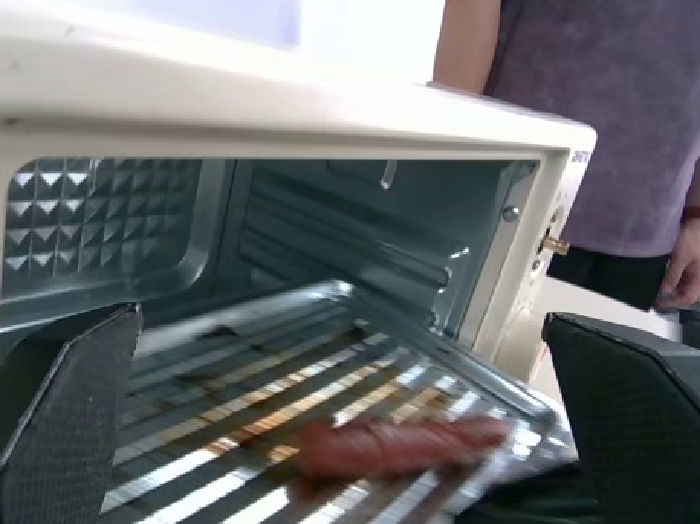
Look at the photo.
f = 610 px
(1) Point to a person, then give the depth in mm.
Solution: 621,75, 831 millimeters
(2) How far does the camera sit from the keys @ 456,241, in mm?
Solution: I can't find the keys in this picture.
